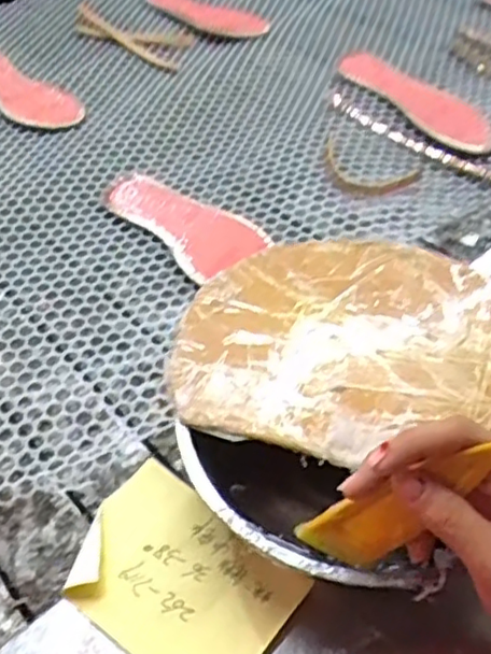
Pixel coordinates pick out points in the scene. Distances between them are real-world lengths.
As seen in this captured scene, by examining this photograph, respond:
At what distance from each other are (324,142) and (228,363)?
371 millimetres

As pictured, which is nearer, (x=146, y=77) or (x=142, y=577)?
(x=142, y=577)

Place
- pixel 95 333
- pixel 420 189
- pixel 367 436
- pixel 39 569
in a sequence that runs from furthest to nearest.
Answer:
pixel 420 189, pixel 95 333, pixel 39 569, pixel 367 436

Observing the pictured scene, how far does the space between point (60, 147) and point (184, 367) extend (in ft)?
1.404

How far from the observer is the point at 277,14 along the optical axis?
37.73 inches

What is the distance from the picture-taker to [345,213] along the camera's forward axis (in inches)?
25.66

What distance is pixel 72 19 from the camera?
0.955m

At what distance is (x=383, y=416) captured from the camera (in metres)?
0.408

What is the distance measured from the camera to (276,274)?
493 mm

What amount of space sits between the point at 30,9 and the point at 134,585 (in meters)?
0.876

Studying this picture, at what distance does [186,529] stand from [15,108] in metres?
0.591

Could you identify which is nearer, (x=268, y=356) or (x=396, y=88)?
(x=268, y=356)

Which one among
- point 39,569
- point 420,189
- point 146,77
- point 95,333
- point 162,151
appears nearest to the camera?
point 39,569

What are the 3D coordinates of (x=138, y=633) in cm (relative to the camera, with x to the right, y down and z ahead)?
(-6.1, 17.5, 39.1)

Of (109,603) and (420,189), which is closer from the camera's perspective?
(109,603)

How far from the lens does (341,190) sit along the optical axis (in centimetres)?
67.4

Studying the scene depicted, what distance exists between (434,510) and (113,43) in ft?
2.623

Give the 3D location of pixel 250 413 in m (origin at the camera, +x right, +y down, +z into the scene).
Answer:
(0.003, 0.052, 0.414)

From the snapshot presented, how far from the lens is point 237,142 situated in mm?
763

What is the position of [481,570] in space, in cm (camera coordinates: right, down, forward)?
(10.2, 10.6, 30.2)

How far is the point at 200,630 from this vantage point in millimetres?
393

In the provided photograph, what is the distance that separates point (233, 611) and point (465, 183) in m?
0.487

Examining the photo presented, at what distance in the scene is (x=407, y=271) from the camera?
1.610 feet
